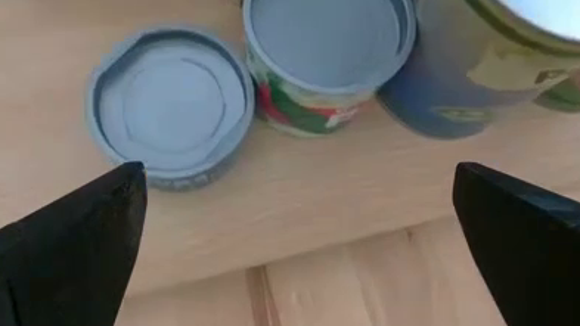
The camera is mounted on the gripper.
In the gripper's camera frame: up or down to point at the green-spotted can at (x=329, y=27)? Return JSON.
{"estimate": "up"}
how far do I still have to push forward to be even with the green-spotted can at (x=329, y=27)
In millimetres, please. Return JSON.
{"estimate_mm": 86}
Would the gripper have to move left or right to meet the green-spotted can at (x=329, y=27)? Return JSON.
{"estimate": "right"}
